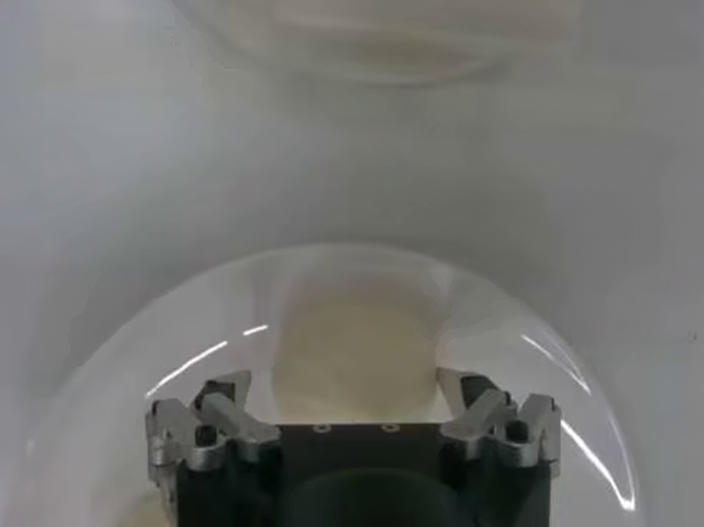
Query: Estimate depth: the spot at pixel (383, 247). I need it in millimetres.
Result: 253
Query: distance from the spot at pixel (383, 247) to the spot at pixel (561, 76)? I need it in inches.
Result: 5.4
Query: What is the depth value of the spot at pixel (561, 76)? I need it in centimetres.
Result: 26.9
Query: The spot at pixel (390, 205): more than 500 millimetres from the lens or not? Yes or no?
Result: No.
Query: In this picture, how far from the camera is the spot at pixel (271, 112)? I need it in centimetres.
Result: 24.8
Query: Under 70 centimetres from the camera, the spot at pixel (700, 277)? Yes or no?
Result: Yes.
